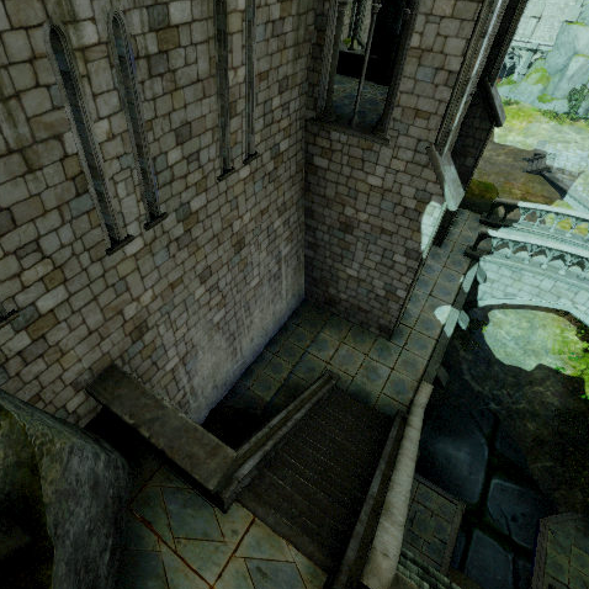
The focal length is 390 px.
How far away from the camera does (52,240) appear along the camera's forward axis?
5.74 meters

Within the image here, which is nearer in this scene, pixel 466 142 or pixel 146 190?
pixel 146 190

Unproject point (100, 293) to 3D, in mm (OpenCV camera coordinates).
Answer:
(-3604, -24, 7049)

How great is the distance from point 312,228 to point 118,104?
8.71 meters

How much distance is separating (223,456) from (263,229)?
643 centimetres

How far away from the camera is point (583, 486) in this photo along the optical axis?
18725mm

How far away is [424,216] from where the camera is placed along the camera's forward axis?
11284 millimetres

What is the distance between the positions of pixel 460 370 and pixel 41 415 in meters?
20.6

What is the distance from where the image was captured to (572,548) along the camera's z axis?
672 inches

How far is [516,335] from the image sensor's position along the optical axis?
2407 centimetres

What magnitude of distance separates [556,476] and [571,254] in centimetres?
979

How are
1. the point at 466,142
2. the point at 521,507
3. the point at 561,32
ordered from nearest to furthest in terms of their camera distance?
the point at 466,142, the point at 521,507, the point at 561,32

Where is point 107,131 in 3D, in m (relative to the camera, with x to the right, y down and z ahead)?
(-2.90, -2.54, 5.71)

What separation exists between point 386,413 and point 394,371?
5.39 feet

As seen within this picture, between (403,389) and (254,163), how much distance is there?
29.3ft

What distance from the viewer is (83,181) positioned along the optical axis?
18.8 ft

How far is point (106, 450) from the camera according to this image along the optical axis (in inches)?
261

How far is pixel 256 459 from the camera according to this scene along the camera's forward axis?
8213 mm

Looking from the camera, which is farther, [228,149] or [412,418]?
[412,418]

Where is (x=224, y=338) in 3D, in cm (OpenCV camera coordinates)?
(-209, 125, 1166)

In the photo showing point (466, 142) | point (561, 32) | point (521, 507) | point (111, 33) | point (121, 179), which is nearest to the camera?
point (111, 33)

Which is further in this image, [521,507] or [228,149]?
[521,507]

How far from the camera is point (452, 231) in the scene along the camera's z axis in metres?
20.3
